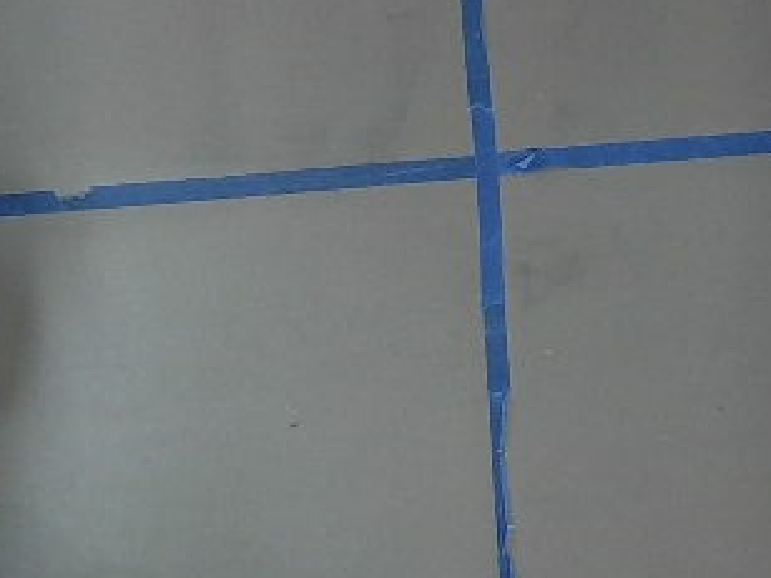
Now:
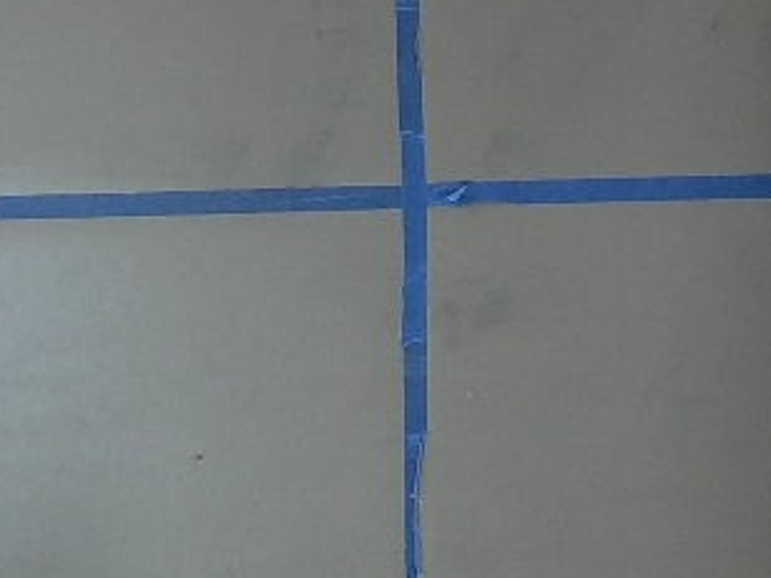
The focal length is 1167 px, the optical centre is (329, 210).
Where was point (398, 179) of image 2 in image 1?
[471, 150]
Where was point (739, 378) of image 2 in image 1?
out of view
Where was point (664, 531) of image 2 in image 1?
[738, 472]
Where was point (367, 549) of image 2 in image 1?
[458, 504]
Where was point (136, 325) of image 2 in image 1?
[229, 302]
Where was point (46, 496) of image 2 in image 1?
[150, 471]
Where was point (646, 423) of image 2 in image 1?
[716, 370]
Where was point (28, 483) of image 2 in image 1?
[133, 459]
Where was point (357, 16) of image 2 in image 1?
out of view
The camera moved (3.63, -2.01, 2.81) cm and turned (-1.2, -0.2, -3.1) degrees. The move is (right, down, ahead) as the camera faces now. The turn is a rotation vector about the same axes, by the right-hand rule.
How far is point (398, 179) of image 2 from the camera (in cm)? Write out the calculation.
Same point in image 1: (471, 150)
Lens distortion: small
Corrected for the turn = (471, 150) rotated by (1.2, 0.2, 3.1) degrees = (479, 133)
Disparity in x = 479 − 398 = 81 px
Pixels from centre = 479 − 329 = 150 px
Depth = (focal length × move right − pixels from centre × move ahead) / disparity = (1167 × 3.63 − 150 × 2.81) / 81 = (4236.21 − 421.5) / 81 = 3814.71 / 81 = 47.1 cm
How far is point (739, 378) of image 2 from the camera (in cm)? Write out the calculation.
Same point in image 1: out of view, so can't triangulate
Depth ≈ 48.9 cm
